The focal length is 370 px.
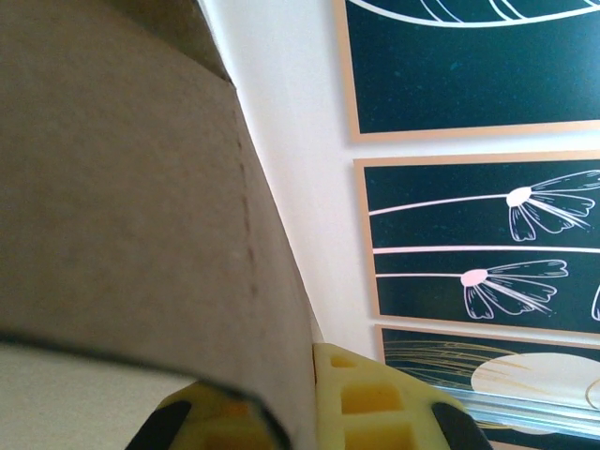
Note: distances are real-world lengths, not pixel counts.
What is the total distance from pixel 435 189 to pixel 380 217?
0.08 meters

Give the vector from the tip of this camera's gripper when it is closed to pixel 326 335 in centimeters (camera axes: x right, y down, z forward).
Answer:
(5.4, 17.4, 62.1)

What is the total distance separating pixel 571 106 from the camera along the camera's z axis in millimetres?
324

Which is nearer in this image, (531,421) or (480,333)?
(480,333)

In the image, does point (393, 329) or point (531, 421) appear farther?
point (531, 421)

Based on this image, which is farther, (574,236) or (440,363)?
(440,363)

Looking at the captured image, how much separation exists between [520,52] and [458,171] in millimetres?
126

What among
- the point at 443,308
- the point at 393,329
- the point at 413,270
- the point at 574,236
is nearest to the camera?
the point at 574,236

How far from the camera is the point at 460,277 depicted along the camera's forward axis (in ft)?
1.69

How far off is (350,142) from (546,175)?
0.666 feet

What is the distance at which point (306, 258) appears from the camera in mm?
558

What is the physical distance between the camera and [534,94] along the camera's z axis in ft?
1.06

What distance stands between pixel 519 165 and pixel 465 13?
0.16 meters

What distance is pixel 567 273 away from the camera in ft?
1.52

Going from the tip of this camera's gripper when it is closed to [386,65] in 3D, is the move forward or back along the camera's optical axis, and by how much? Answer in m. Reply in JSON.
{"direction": "forward", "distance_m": 0.243}

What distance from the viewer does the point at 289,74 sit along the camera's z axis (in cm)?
36.3

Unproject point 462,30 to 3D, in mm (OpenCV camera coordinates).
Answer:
(136, -162, 303)

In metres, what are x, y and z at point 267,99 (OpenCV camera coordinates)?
(-0.032, -0.133, 0.386)

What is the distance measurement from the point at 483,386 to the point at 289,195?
1.888 feet

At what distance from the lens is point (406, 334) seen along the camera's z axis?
652 millimetres

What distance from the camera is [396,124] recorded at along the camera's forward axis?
37.6cm

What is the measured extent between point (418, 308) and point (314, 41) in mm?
432

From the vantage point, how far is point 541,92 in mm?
322

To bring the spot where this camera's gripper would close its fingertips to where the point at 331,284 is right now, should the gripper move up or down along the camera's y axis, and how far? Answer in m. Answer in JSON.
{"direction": "down", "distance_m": 0.058}

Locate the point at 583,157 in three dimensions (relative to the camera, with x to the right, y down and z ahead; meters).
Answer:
(0.275, -0.067, 0.354)

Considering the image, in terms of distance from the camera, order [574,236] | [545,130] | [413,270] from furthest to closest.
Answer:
[413,270], [574,236], [545,130]

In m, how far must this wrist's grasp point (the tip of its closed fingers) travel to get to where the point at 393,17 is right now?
0.31
